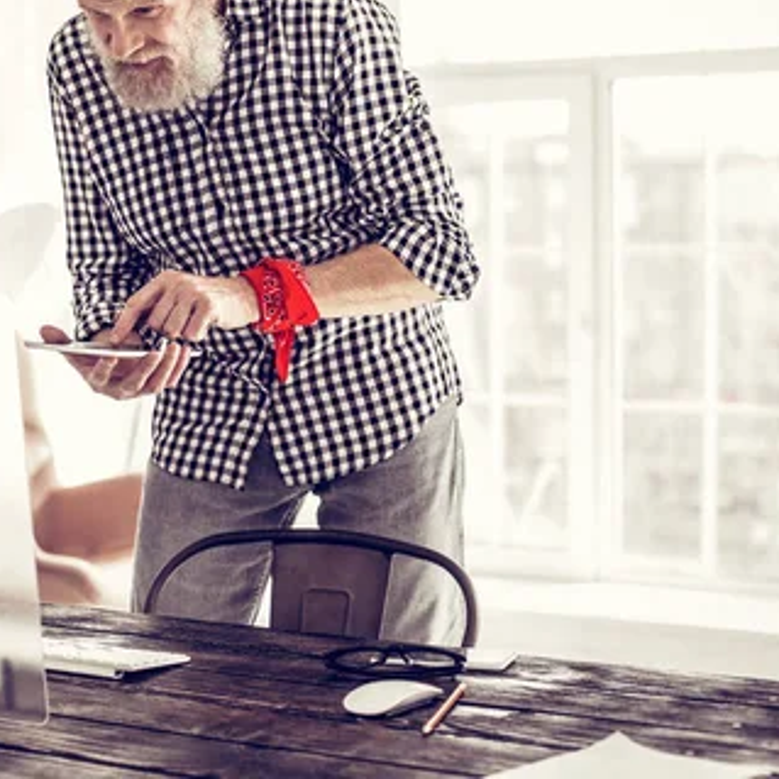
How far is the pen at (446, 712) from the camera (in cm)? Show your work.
Edge pixels: (466, 683), (423, 735)
Actual size parallel to the image plane: about 6.0 cm
Apparent size = sqrt((466 - 423)^2 + (735 - 683)^2) = 67 px
Focal length: about 1730 px
Depth = focal length * actual size / apparent size = 1730 * 6.0 / 67 = 154.9 cm
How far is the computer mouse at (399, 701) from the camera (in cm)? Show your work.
Edge pixels: (341, 704), (443, 692)
Actual size parallel to the image plane: about 9.3 cm
Apparent size = sqrt((443 - 341)^2 + (704 - 692)^2) = 103 px
Depth = focal length * actual size / apparent size = 1730 * 9.3 / 103 = 156.2 cm
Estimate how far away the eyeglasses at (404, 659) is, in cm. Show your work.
Edge pixels: (323, 659), (467, 659)
Actual size parallel to the image plane: about 14.5 cm
Apparent size = 467 - 323 = 144 px
Depth = focal length * actual size / apparent size = 1730 * 14.5 / 144 = 174.2 cm
